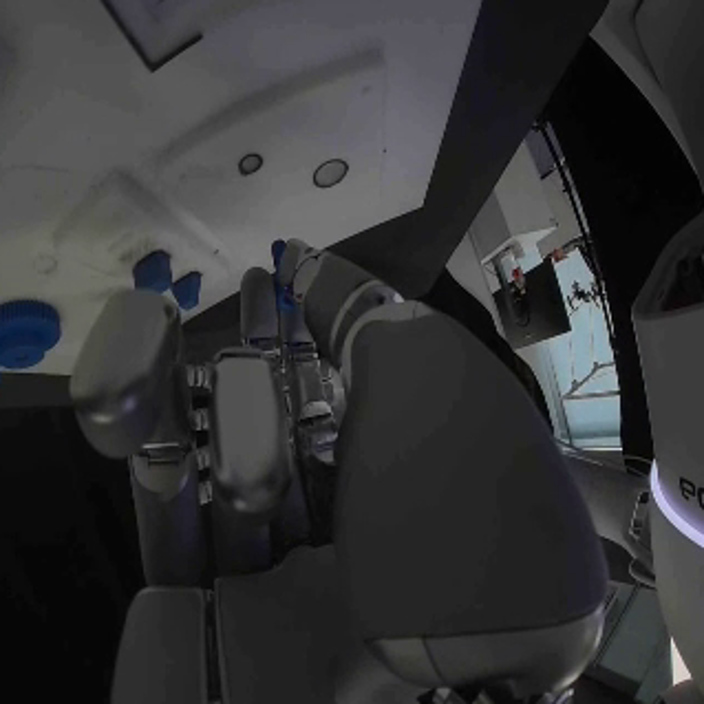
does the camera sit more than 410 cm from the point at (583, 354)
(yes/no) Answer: No.
